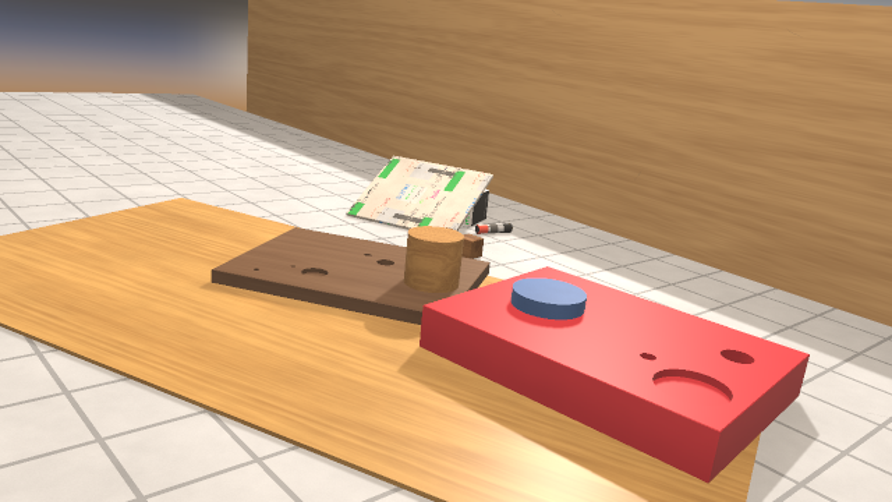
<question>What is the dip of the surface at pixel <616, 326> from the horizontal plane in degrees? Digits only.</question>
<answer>0</answer>
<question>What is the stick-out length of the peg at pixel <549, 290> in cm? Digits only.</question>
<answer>1.1</answer>
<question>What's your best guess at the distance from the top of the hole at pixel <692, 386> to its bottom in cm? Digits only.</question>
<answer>0.5</answer>
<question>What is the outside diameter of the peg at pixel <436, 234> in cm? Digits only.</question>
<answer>4.6</answer>
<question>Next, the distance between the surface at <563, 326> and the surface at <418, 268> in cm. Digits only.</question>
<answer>14.3</answer>
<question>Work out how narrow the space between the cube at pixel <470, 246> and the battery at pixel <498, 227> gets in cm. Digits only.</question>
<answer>6.9</answer>
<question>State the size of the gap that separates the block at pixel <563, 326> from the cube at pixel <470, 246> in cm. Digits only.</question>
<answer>11.9</answer>
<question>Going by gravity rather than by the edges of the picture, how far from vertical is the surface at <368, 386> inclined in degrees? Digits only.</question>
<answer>90</answer>
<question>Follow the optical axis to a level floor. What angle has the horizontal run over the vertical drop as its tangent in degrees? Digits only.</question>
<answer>73</answer>
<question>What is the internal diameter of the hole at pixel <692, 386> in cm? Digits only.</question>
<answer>4.6</answer>
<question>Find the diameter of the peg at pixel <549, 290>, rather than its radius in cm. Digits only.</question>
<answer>5.4</answer>
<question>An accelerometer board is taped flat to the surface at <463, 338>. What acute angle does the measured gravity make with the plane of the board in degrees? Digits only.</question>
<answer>0</answer>
